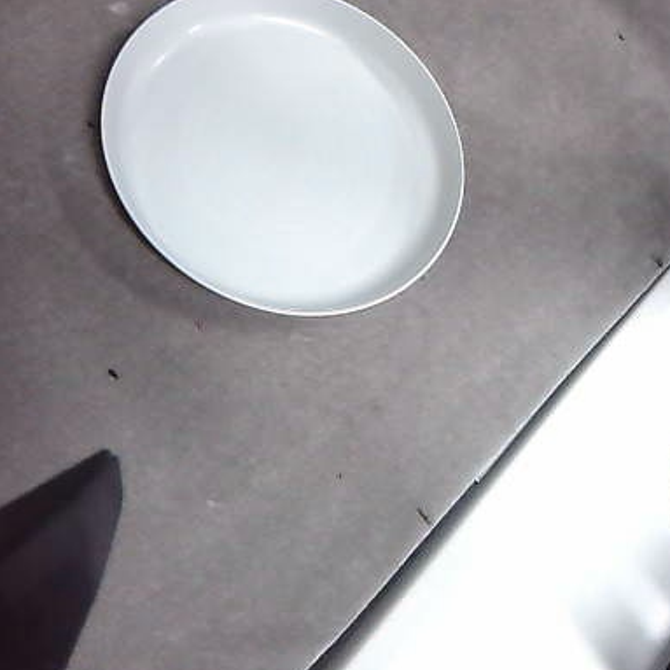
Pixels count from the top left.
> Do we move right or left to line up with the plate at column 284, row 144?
Left.
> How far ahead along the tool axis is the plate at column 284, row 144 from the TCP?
~12.2 in.
